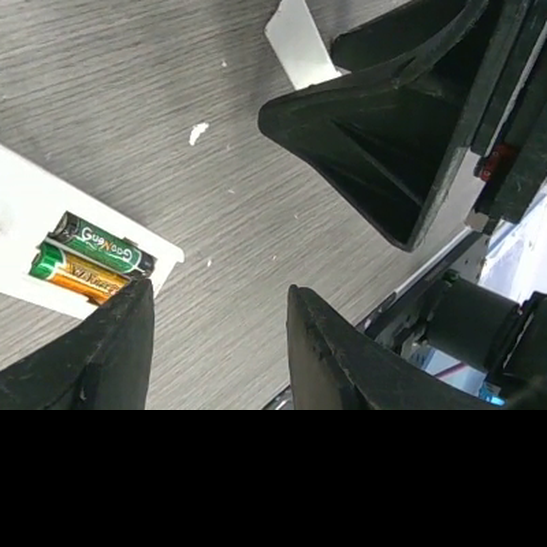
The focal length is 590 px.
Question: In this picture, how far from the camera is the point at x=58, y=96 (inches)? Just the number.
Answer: 6.8

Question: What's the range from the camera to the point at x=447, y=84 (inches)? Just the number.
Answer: 6.7

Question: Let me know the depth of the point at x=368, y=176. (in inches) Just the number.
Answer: 8.6

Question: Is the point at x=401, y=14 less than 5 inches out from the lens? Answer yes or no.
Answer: no

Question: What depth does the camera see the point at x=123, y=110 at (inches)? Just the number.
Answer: 7.6

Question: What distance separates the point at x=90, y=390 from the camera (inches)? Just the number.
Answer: 3.1

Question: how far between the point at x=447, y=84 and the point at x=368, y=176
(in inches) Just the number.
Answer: 2.2

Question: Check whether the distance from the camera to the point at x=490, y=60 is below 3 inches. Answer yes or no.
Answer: no

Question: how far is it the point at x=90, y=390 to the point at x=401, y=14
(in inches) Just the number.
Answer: 8.2

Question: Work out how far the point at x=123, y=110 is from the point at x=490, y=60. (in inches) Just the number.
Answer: 4.4

